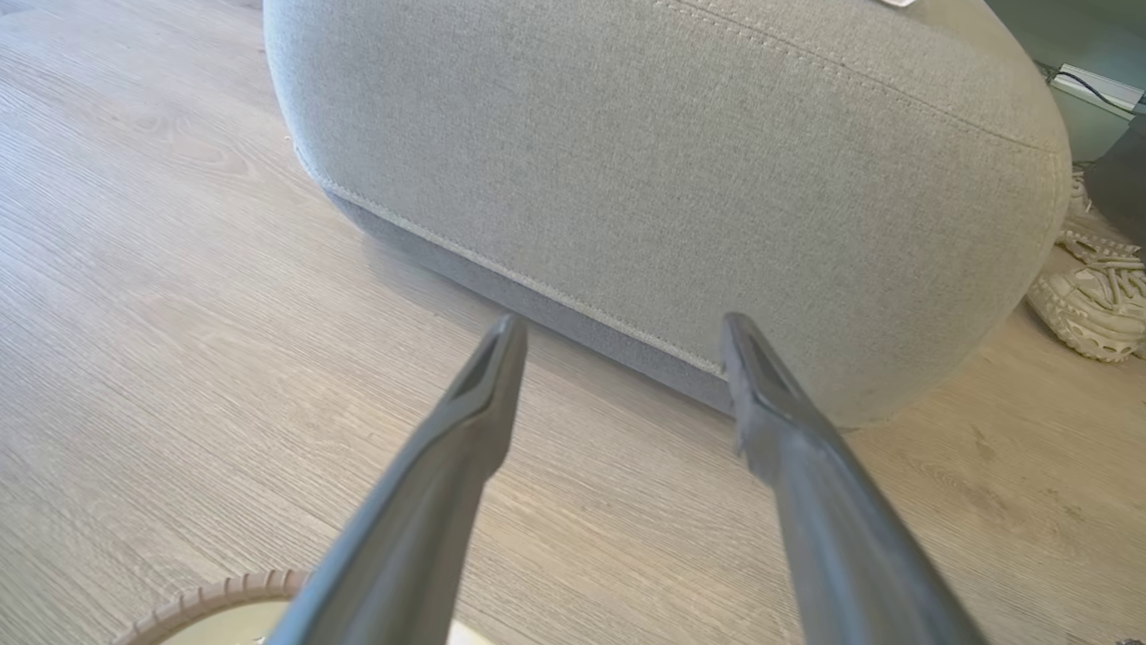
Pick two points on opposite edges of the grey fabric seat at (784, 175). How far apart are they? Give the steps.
Physical span ≈ 54.3 cm
Endpoints: (280, 97), (1058, 218)
Span in the image = √((1058 − 280)² + (218 − 97)²) = 787 px
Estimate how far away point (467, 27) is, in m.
0.30
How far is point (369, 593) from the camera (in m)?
0.06
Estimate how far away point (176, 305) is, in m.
0.43
